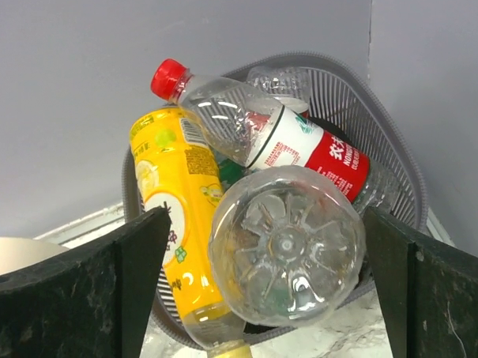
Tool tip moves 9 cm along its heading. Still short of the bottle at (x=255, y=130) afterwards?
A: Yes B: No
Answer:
A
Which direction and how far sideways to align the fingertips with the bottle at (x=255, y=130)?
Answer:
1.1 cm to the left
